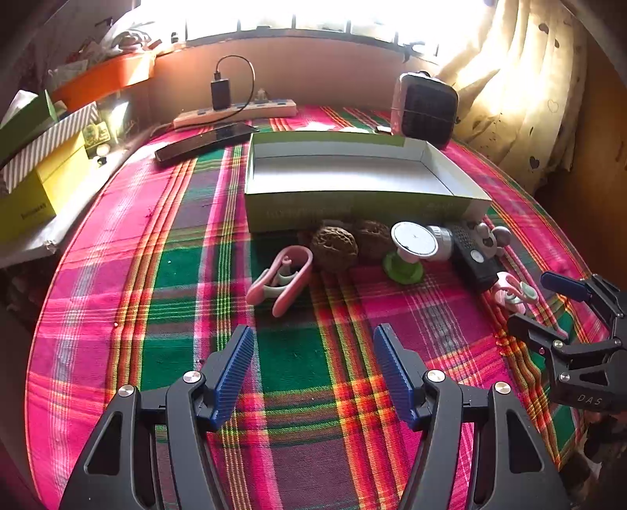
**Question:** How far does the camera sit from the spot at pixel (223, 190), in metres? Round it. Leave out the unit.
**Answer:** 0.22

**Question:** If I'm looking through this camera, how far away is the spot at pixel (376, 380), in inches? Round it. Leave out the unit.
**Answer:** 5

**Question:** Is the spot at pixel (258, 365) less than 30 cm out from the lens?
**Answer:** Yes

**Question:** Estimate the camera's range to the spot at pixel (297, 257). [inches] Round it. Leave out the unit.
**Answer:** 6

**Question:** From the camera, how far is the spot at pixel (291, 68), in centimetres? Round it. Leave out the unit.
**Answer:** 45

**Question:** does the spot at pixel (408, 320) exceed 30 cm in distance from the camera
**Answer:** No

